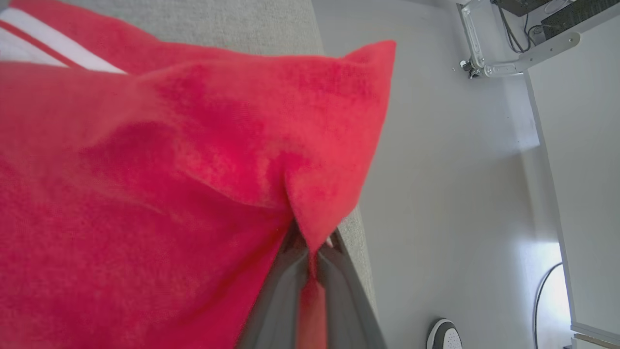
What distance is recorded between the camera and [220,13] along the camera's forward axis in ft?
0.586

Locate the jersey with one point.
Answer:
[169,169]

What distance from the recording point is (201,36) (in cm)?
16.9
